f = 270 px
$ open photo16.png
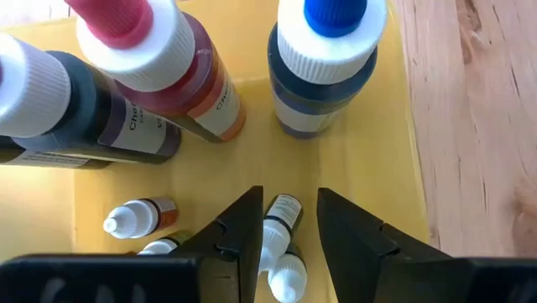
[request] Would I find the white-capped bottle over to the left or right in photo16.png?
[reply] left
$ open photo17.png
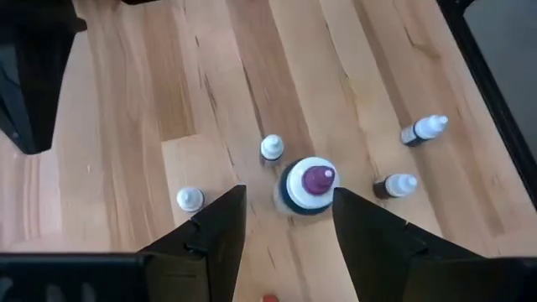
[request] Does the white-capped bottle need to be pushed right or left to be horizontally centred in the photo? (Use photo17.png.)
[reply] left
